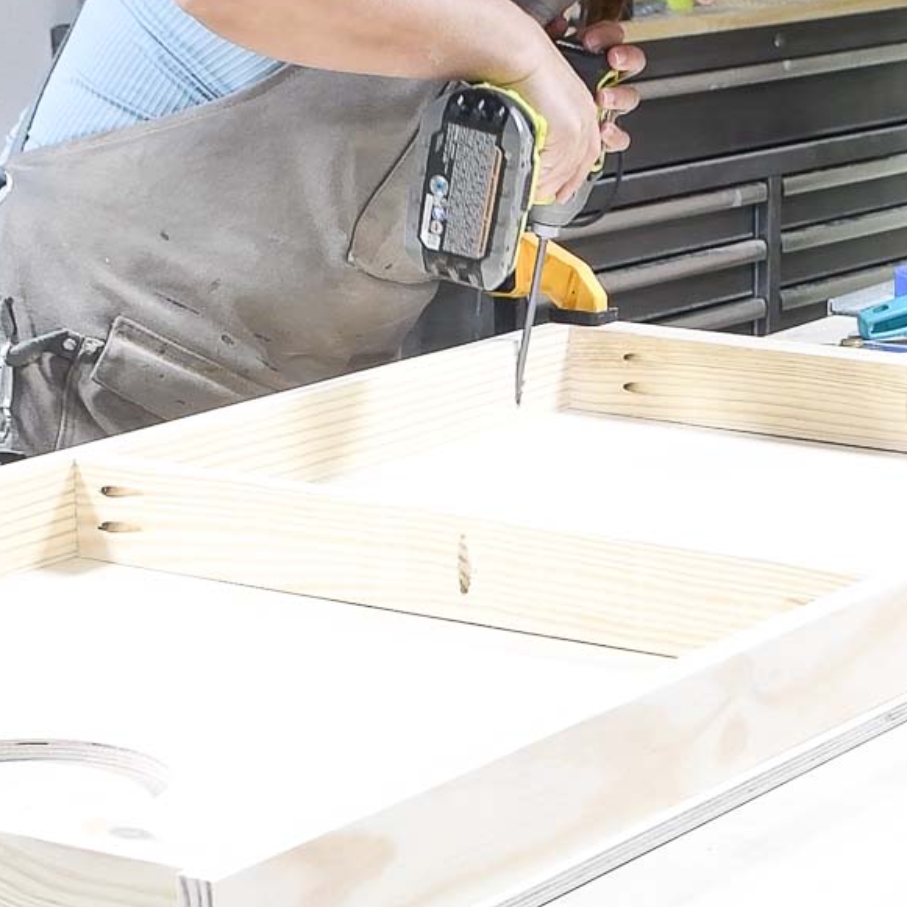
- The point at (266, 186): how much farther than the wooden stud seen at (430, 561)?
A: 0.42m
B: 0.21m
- A: 0.42m
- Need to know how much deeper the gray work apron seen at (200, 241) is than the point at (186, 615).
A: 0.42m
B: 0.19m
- A: 0.42m
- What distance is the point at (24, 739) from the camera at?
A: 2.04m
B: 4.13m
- A: 2.04m
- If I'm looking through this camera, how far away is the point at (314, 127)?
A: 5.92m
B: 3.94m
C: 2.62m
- C: 2.62m
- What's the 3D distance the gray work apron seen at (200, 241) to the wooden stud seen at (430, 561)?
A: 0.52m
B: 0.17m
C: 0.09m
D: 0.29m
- A: 0.52m
